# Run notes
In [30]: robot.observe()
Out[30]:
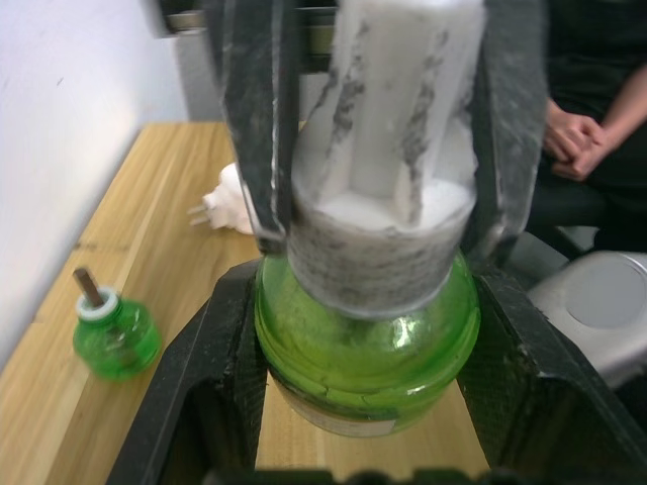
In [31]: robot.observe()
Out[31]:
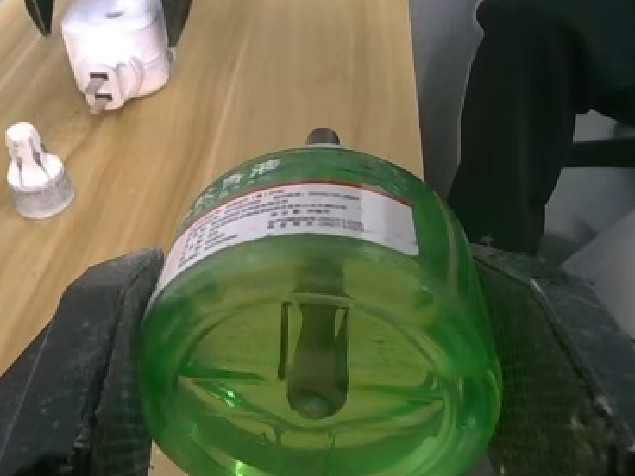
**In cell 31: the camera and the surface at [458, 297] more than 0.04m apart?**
yes

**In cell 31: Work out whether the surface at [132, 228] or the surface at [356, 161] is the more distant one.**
the surface at [132, 228]

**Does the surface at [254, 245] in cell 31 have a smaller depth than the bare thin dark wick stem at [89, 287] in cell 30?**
yes

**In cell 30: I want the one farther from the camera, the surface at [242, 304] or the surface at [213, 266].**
the surface at [213, 266]

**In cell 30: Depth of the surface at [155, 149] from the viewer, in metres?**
0.44m

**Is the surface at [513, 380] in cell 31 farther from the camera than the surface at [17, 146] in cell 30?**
no

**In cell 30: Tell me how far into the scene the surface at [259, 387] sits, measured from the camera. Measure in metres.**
0.07m

